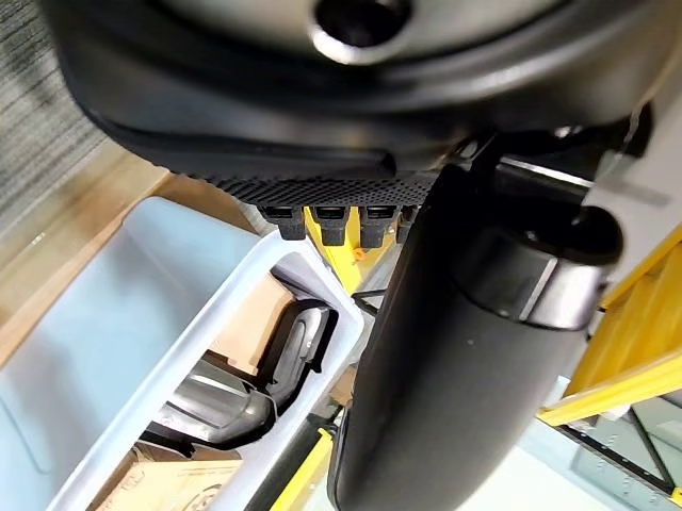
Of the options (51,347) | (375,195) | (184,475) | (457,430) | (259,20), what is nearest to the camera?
(259,20)

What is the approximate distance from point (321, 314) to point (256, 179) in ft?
1.91

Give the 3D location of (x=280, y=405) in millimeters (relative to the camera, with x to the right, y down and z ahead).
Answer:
(-155, 270, 651)

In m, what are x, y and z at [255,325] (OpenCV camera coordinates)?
(-0.180, 0.095, 0.565)

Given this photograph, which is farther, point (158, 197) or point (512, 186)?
point (158, 197)

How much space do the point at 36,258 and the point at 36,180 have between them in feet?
0.54

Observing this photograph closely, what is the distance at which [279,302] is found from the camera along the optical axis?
0.58 metres

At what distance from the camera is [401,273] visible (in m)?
0.06

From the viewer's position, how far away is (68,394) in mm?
380

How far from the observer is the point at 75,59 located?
0.136 feet

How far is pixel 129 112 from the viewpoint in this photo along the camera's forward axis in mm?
47

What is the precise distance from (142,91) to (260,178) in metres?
0.02

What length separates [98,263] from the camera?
1.582 feet

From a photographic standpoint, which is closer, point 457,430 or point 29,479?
point 457,430

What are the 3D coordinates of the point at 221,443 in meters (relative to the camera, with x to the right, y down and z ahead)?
(-0.231, 0.291, 0.546)

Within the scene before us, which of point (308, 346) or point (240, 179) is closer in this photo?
point (240, 179)

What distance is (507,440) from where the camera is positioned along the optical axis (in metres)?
0.06

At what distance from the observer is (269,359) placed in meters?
0.59

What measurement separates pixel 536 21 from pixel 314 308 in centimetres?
59.7

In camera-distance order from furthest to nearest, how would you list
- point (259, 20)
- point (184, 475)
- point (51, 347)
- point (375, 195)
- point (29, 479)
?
point (184, 475)
point (51, 347)
point (29, 479)
point (375, 195)
point (259, 20)

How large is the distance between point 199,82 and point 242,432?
64.0cm

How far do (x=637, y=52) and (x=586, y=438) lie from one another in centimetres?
124.2

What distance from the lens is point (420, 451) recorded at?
0.212 feet
